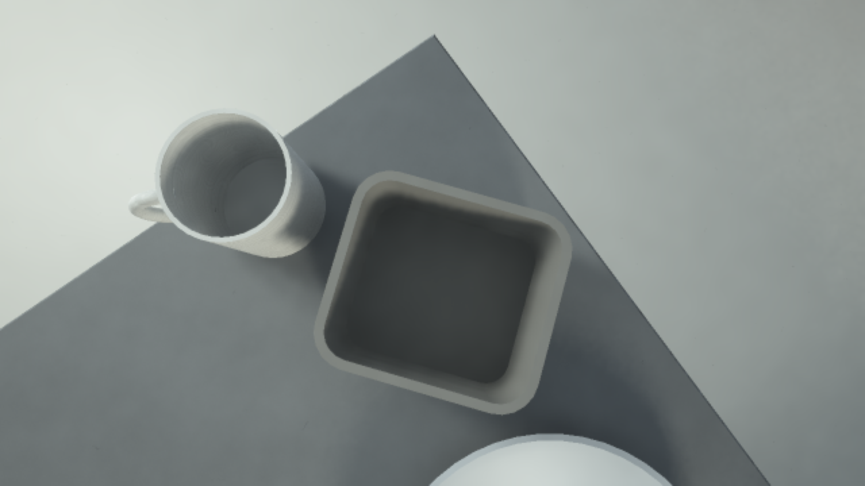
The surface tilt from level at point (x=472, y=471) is 34 deg.
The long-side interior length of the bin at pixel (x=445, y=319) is 12.7cm.
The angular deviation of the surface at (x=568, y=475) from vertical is 62 deg.
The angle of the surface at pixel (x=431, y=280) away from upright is 90 deg.
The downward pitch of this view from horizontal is 84 deg.
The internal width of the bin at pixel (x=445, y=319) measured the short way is 11.4cm.
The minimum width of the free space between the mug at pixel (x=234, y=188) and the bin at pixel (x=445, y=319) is 3.6cm.
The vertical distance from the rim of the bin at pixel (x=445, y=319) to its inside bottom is 9.4cm.
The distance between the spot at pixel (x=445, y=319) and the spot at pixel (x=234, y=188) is 19.5cm.
